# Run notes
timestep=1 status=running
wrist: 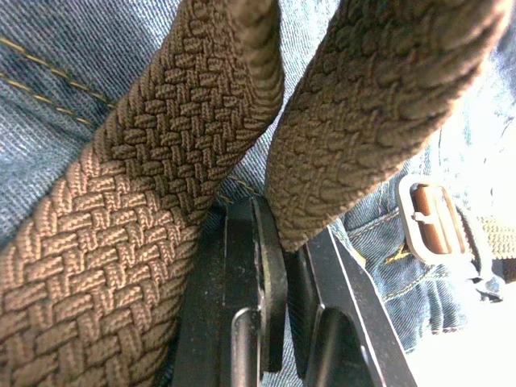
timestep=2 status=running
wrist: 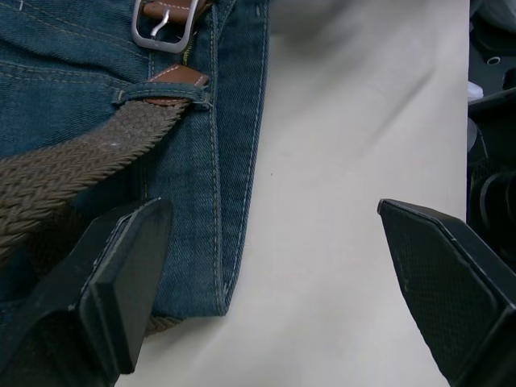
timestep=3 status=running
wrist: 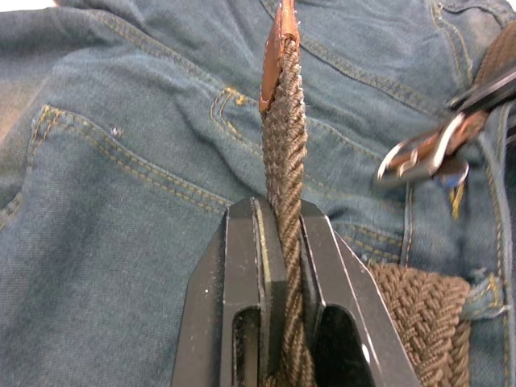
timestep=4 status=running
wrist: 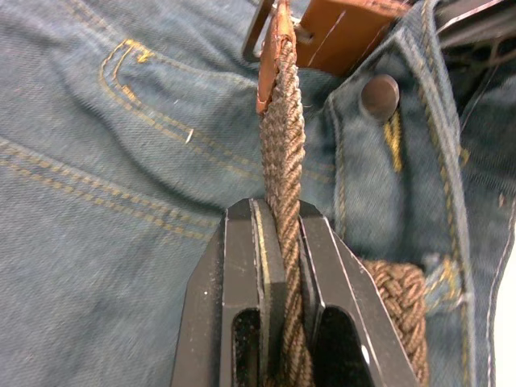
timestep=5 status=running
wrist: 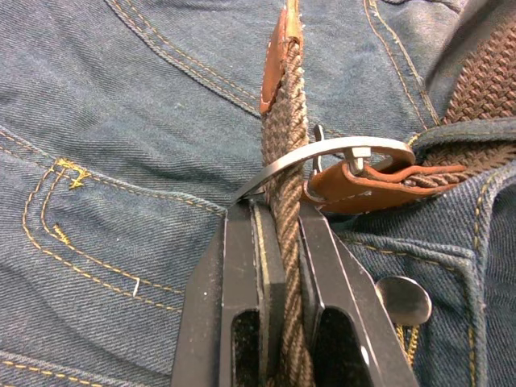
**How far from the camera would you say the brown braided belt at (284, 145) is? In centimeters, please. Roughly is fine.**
8 cm

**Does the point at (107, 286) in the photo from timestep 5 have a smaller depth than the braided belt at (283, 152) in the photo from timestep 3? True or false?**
false

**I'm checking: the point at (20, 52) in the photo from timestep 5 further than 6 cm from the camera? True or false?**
true

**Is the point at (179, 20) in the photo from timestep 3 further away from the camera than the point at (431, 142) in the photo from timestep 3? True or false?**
true

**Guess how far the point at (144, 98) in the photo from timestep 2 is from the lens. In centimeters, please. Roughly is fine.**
15 cm

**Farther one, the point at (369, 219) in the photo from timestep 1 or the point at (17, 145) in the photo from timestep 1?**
the point at (369, 219) in the photo from timestep 1

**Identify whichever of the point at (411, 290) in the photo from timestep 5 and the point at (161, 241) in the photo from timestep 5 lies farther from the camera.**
the point at (161, 241) in the photo from timestep 5

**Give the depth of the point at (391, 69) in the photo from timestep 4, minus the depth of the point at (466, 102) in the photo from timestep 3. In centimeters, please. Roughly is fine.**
-6 cm

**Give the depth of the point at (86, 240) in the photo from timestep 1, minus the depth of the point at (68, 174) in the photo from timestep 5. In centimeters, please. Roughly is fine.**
-6 cm

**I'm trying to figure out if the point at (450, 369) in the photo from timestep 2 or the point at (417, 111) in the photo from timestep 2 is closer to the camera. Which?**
the point at (450, 369) in the photo from timestep 2

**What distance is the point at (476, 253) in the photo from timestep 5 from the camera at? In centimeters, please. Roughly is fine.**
8 cm

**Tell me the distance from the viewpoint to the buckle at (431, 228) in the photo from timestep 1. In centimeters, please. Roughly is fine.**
12 cm

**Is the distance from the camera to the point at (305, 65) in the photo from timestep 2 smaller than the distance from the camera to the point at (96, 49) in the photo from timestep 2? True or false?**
false

